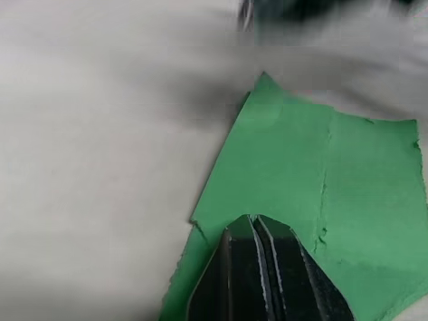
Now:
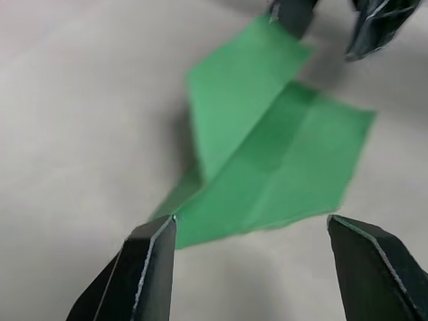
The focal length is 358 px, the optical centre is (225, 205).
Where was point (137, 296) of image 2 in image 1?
on the gripper
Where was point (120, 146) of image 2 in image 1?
[44, 232]
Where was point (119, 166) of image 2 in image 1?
[46, 271]
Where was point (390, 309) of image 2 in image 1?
on the gripper
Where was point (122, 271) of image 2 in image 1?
on the gripper
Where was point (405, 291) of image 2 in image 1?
on the gripper
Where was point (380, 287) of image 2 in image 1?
on the gripper
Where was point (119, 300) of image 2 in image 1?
on the gripper
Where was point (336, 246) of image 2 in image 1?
on the gripper
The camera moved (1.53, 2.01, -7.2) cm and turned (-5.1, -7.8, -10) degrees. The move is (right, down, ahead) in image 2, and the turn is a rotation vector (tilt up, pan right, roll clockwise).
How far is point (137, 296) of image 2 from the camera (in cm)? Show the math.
Match in image 1: it moves with the camera, so can't triangulate
Depth by eye ≈ 6.2 cm
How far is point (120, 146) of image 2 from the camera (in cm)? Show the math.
Match in image 1: (44, 232)
Lens distortion: small
Without the rotation = (44, 232) rotated by (5.1, 7.8, 10) degrees = (102, 174)
Parallax in y = 174 − 146 = 28 px
Pixels from centre = 174 − 205 = -31 px
Depth = (focal length × move down − pixels from centre × move ahead) / parallax = (358 × 2.01 − (-31) × (-7.2)) / 28 = (719.58 − 223.2) / 28 = 496.38 / 28 = 17.7 cm
